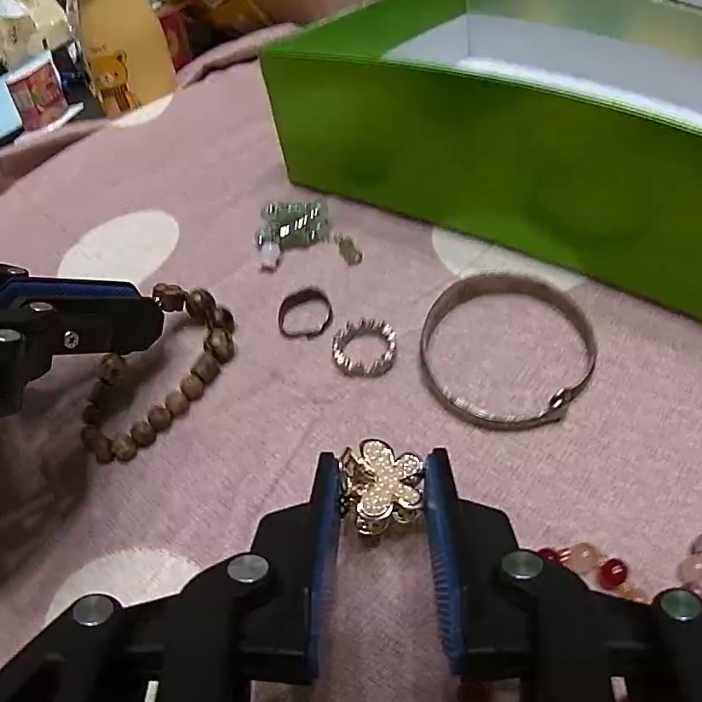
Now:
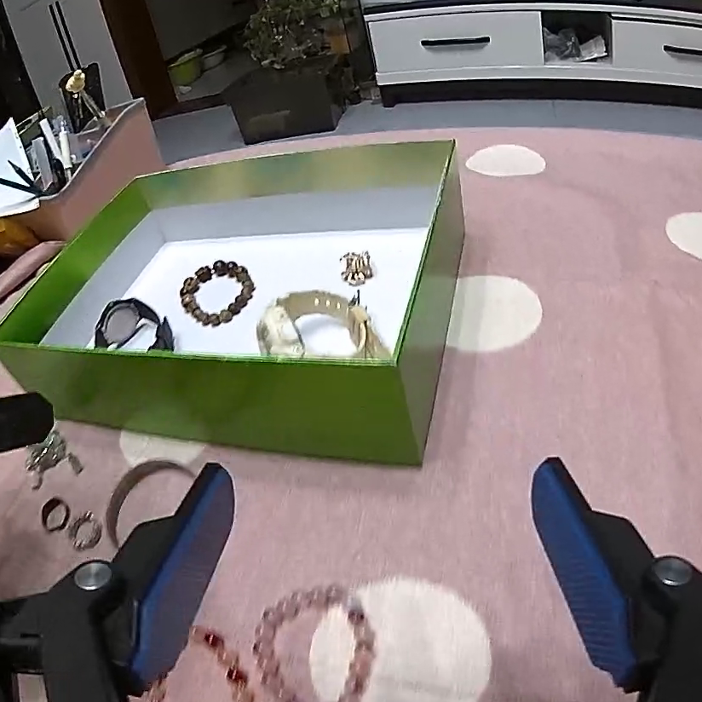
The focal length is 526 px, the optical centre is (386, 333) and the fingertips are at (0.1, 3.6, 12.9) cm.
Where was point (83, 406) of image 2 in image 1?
[370, 181]
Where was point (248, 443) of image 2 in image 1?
[643, 291]
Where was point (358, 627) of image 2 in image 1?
out of view
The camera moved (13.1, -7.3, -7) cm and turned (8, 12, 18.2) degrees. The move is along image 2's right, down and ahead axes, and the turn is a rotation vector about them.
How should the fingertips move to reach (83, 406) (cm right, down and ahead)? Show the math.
In image 1: (370, 181)
Lens distortion: too large to triangulate
Estimated depth ~ 28.7 cm
Right of the camera ~ -19.0 cm
Down from the camera ~ 4.6 cm
From the fingertips = (right, down, depth) - fingertips = (-19.0, 4.6, 28.7) - (0.1, 3.6, 12.9) = (-19.1, 1.0, 15.8) cm
Between the fingers? no
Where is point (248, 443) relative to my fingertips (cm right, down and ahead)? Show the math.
In image 1: (643, 291)
Lens distortion: too large to triangulate
Estimated depth ~ 26.6 cm
Right of the camera ~ -7.3 cm
Down from the camera ~ 5.8 cm
From the fingertips = (right, down, depth) - fingertips = (-7.3, 5.8, 26.6) - (0.1, 3.6, 12.9) = (-7.4, 2.2, 13.7) cm
Between the fingers? no
